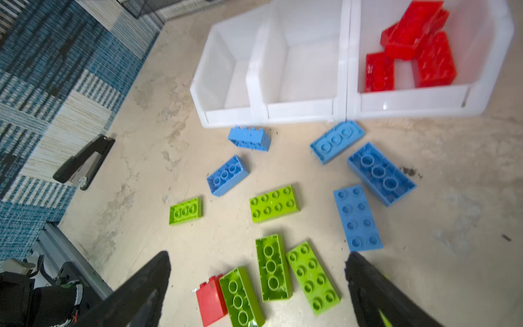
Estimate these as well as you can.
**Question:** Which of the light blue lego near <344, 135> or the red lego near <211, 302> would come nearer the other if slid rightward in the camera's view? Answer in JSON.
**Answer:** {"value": "the red lego"}

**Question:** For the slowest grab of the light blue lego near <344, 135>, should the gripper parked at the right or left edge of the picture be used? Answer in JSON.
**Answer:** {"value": "left"}

